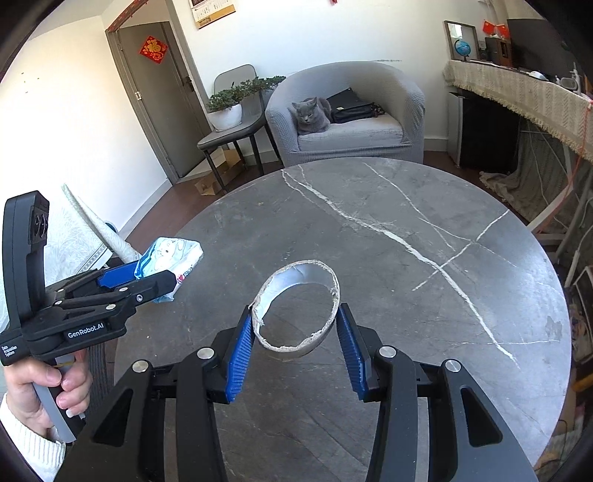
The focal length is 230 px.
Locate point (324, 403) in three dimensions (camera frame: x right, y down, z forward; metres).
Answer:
(0.018, 0.099, 0.121)

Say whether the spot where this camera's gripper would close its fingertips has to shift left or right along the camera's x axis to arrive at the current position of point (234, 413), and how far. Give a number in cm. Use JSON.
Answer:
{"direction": "left", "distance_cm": 4.5}

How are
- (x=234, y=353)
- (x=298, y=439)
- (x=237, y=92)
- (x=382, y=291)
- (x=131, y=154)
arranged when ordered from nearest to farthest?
(x=234, y=353)
(x=298, y=439)
(x=382, y=291)
(x=237, y=92)
(x=131, y=154)

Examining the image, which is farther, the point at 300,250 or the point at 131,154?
the point at 131,154

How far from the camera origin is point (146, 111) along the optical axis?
5.308 ft

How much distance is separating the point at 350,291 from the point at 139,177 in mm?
2350

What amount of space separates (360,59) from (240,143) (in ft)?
3.640

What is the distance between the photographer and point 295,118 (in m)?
0.903

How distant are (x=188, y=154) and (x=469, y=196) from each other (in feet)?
8.860

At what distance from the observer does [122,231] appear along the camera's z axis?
5.386 feet

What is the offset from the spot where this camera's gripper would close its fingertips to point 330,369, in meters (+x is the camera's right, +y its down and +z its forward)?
(0.022, 0.044, 0.008)

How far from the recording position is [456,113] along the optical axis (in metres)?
0.924

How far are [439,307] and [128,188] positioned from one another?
92.36 inches

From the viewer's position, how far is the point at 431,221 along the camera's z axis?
0.667ft

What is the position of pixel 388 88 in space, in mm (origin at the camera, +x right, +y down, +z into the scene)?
(452, -785, 836)

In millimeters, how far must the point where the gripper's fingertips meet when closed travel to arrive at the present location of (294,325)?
45

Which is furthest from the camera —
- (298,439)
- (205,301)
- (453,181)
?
(453,181)

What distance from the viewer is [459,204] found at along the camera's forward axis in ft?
0.683

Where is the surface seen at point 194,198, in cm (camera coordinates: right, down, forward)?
(-82.3, -41.4, 168.7)

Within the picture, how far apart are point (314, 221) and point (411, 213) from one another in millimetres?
107

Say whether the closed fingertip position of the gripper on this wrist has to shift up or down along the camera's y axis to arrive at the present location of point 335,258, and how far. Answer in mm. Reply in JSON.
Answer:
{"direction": "up", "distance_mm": 29}

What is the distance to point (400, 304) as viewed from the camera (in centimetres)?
15.6

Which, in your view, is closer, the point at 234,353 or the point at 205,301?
the point at 234,353

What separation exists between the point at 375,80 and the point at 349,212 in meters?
1.166

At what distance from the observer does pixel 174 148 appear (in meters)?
2.058

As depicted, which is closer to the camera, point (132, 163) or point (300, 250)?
point (300, 250)

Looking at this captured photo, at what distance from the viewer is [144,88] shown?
1.485 m
